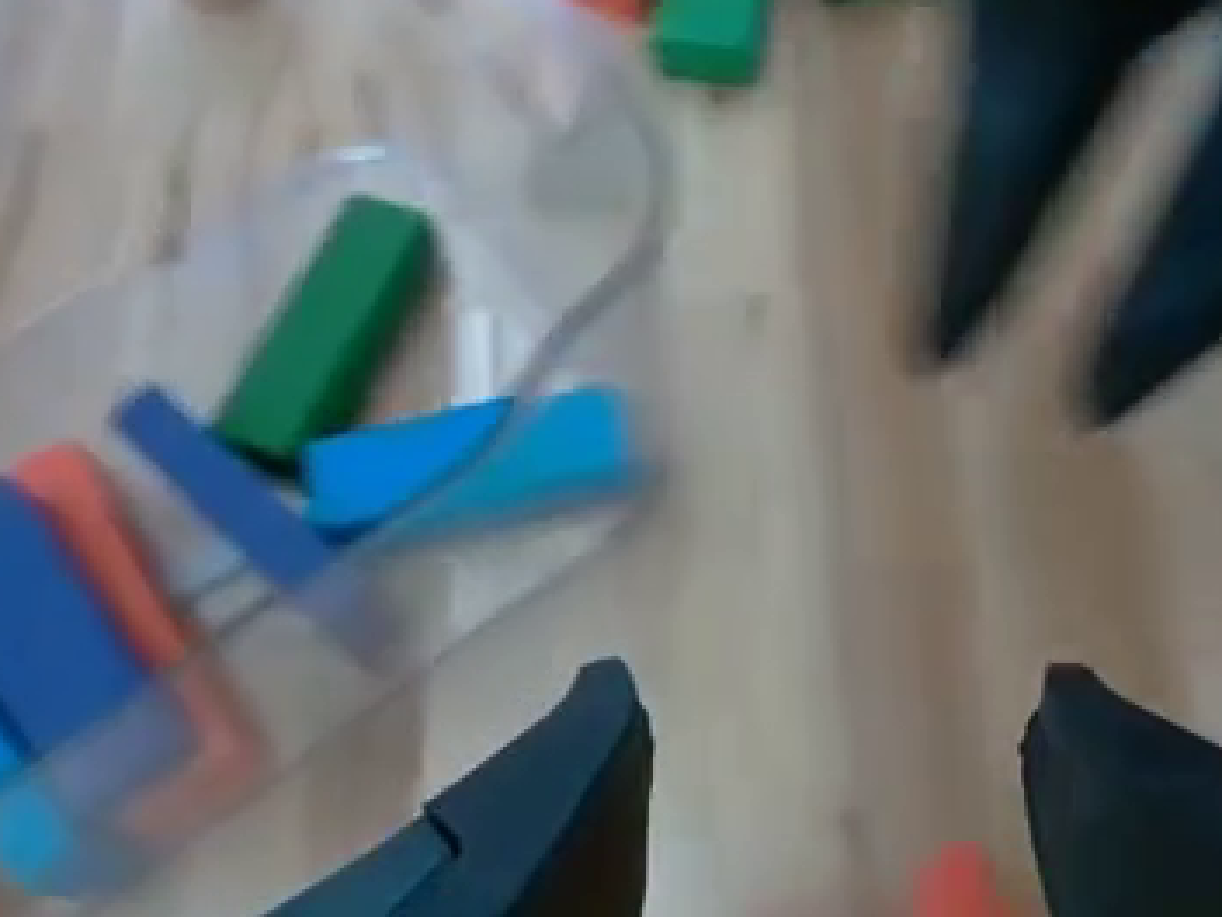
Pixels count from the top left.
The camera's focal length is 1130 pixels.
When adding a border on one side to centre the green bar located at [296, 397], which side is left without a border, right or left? Right.
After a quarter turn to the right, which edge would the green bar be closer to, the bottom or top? Top.
